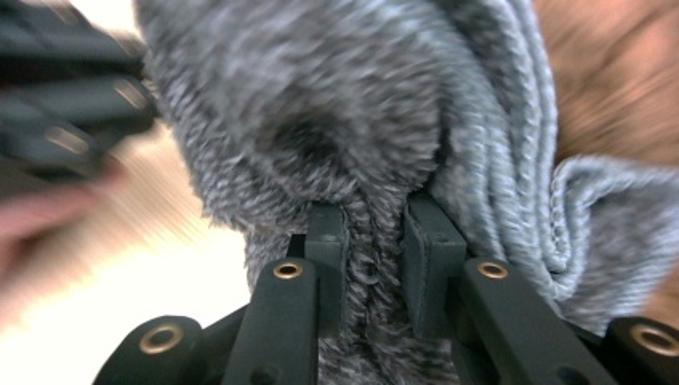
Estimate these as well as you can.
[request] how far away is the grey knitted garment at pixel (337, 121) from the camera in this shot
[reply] The grey knitted garment at pixel (337, 121) has a depth from the camera of 81 mm.
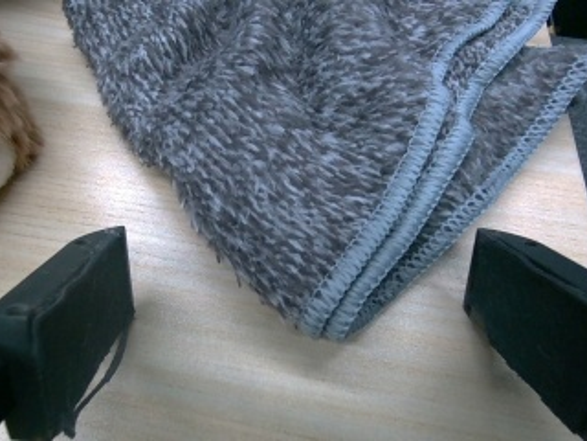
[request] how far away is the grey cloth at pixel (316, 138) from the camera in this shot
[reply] The grey cloth at pixel (316, 138) has a depth from the camera of 104 mm.
